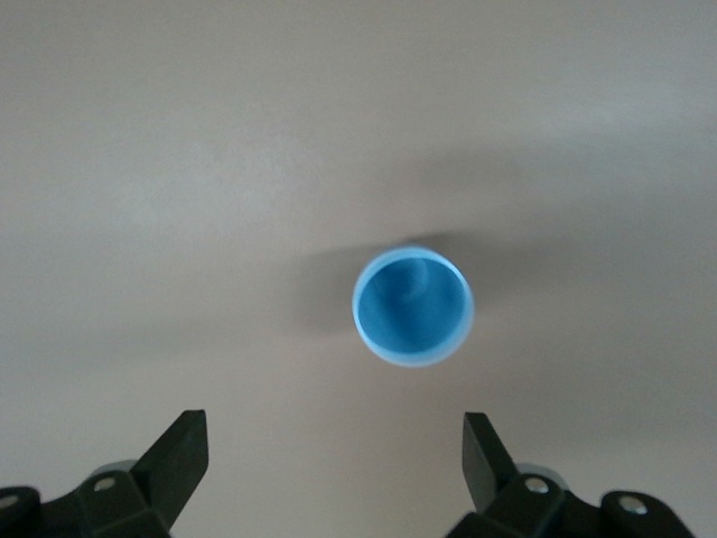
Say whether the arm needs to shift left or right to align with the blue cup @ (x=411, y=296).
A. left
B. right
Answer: B.
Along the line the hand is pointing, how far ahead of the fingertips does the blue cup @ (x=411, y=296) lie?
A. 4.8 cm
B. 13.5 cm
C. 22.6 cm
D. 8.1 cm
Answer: C.
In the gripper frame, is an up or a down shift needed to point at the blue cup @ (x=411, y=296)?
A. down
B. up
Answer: B.
